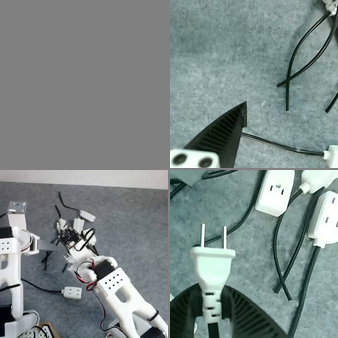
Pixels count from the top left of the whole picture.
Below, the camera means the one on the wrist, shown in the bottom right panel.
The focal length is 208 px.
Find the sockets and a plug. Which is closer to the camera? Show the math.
Sockets: pixel (275, 187), depth: about 20.8 cm
Plug: pixel (213, 263), depth: about 11.4 cm
Compare the depths: 11.4 < 20.8
Closer: plug
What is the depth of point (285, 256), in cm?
22.0
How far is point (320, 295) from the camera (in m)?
0.220
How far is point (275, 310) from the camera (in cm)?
21.3
